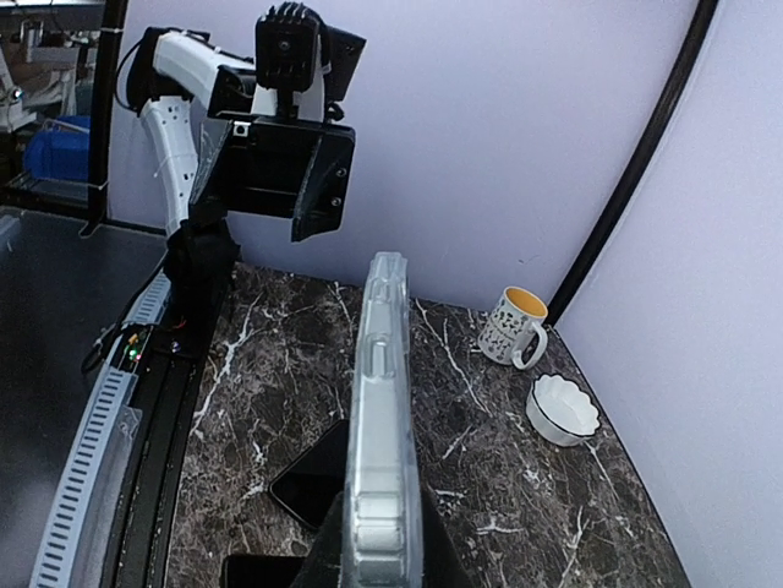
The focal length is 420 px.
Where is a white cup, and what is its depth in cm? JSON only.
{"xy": [518, 317], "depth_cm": 67.1}
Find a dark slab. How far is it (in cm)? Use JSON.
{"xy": [536, 513], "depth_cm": 48.0}
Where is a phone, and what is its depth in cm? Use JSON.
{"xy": [306, 489], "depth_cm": 41.5}
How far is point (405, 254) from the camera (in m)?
0.83
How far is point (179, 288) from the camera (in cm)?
52.3
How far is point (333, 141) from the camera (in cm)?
24.8
